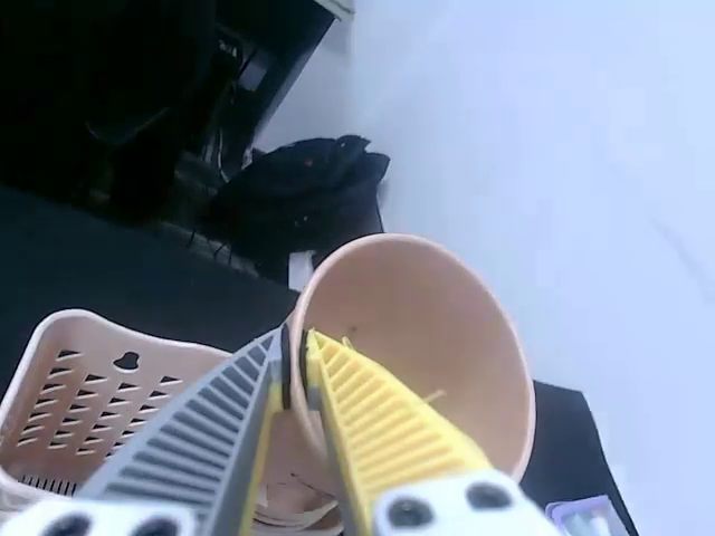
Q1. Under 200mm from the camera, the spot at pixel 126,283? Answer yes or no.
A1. no

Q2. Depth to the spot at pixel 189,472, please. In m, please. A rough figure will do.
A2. Roughly 0.08m from the viewpoint.

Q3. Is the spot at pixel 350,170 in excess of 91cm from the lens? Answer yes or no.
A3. yes

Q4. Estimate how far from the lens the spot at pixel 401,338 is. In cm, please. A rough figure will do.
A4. The spot at pixel 401,338 sits about 20cm away.

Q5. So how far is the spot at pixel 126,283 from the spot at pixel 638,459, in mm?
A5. Close to 657mm.

